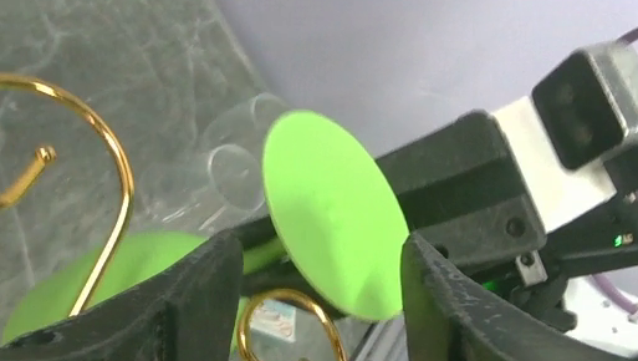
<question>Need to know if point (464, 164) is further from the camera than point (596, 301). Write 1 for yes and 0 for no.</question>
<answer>0</answer>
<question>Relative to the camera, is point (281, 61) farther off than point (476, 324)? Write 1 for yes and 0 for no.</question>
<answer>1</answer>
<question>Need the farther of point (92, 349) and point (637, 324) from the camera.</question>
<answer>point (637, 324)</answer>
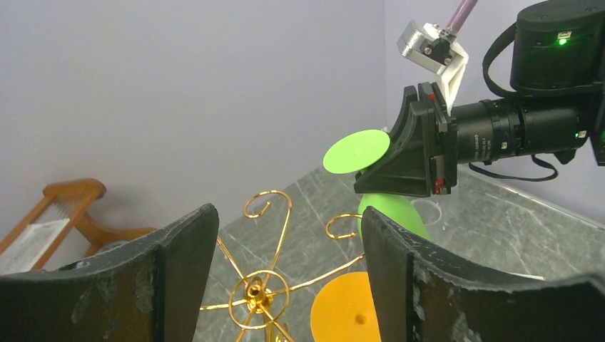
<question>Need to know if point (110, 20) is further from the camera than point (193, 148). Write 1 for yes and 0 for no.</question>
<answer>0</answer>
